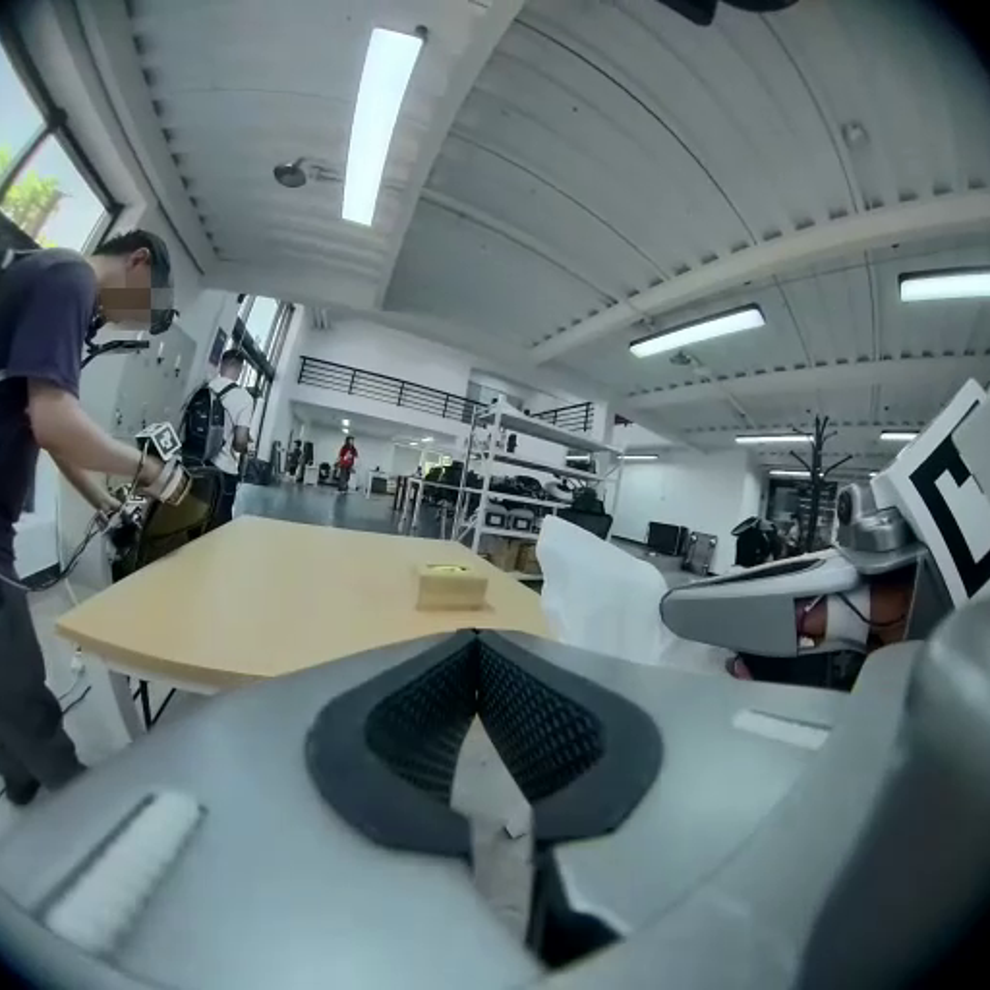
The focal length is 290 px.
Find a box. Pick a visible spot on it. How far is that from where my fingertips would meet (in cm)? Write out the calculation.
Where the fingertips would meet: pixel (496, 627), depth ~ 11.0 cm
Box: pixel (447, 586), depth ~ 62.0 cm
Ahead = object depth - fingertip depth = 62.0 - 11.0 = 51.0 cm
Right of the fingertips ~ -7.1 cm
Down from the fingertips ~ 15.2 cm
Straight-line distance = sqrt(ahead**2 + right**2 + down**2) = sqrt(51.0**2 + (-7.1)**2 + 15.2**2) = 53.7 cm
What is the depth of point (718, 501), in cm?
471.6
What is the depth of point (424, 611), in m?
0.60
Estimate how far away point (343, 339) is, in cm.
444.1
